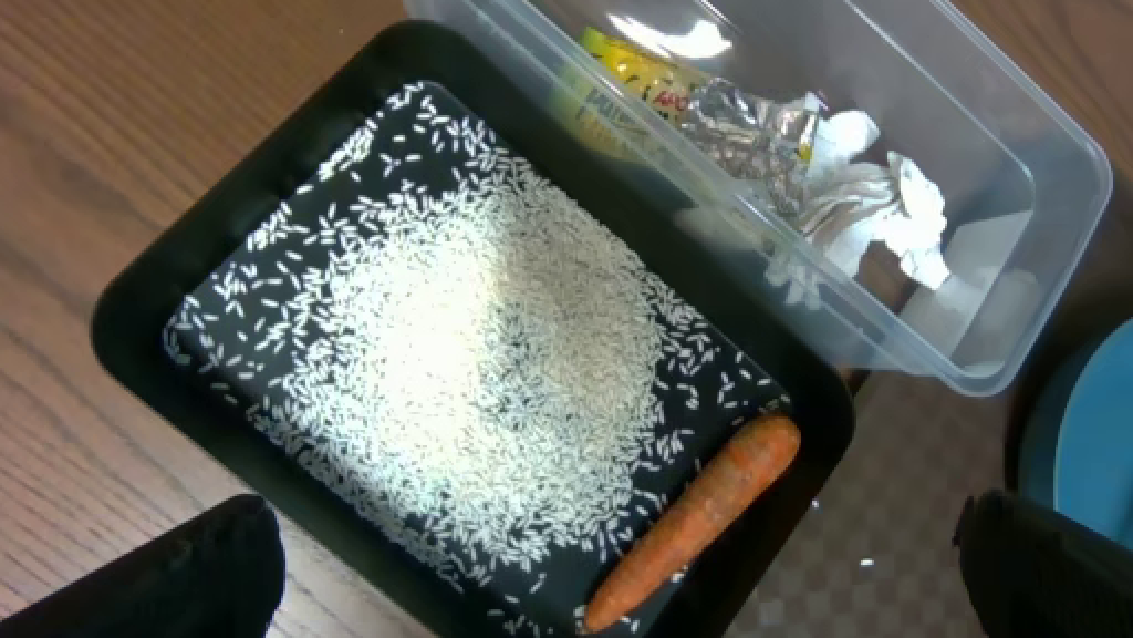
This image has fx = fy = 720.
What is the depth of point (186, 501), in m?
0.289
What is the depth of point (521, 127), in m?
0.332
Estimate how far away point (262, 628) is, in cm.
9.2
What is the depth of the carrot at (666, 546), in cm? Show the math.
Actual size ≈ 12.8 cm
Opposite edges: (585, 628), (791, 421)
Apparent size = √((791 − 585)² + (628 − 421)²) = 292 px
Distance from the camera = focal length × actual size / apparent size = 720 × 12.8 / 292 = 31.6 cm
